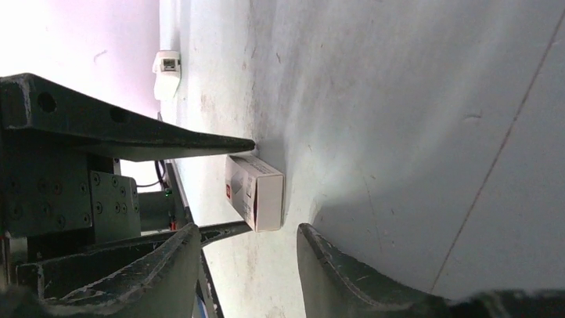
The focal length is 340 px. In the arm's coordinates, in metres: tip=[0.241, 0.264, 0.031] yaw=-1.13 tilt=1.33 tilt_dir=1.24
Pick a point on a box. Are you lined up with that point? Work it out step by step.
Box: at (253, 180)
Spot straight below the gripper: (246, 229)
Offset right in the picture ≈ -0.020 m, ignoring height (the point only appears right of the landing spot because of the viewpoint)
Offset up in the picture ≈ 0.019 m
Picture right, in the arm's axes = (cos(yaw), sin(yaw)) = (cos(-1.13), sin(-1.13)) = (0.427, -0.904)
Picture up, in the arm's axes = (-sin(yaw), cos(yaw)) = (0.904, 0.427)
Move = offset right × picture right + offset up × picture up = -0.020 × (0.427, -0.904) + 0.019 × (0.904, 0.427) = (0.009, 0.026) m
New position = tip + move = (0.241, 0.264) + (0.009, 0.026) = (0.250, 0.290) m
Distance to move = √(0.009² + 0.026²) = 0.028 m
Lined up (within 0.02 m)? 0.028 ≥ 0.02, so no
